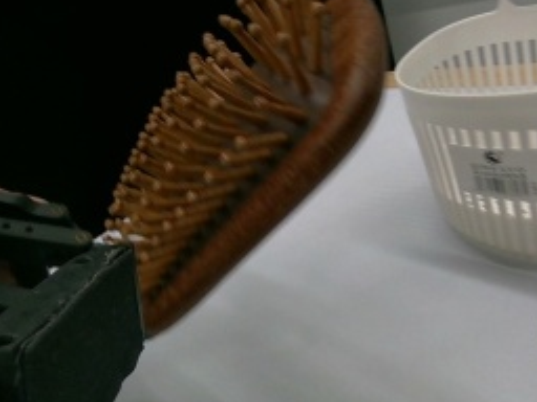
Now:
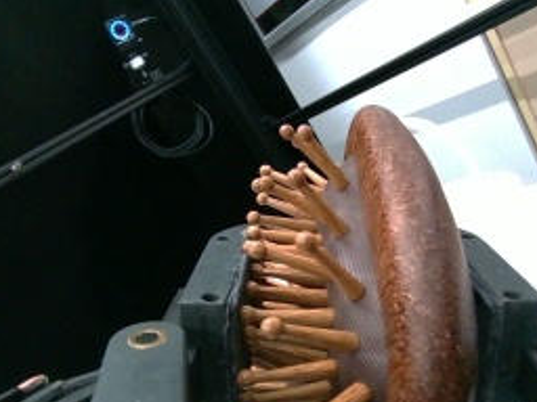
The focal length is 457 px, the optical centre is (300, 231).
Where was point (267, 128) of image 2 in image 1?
out of view
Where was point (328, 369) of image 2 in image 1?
moved
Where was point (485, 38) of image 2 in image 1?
out of view
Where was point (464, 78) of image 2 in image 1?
out of view
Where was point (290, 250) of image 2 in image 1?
moved
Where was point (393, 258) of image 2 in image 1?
moved
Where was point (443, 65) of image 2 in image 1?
out of view
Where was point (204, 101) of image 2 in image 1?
out of view
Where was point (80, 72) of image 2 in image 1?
out of view
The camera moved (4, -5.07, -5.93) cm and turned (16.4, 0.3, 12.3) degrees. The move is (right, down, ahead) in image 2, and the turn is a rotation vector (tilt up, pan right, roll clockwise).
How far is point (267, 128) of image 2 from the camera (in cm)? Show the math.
In image 1: out of view, so can't triangulate
Estimated depth ≈ 160.5 cm
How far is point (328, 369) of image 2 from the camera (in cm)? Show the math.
In image 1: it moved, so can't triangulate
Estimated depth ≈ 8.8 cm
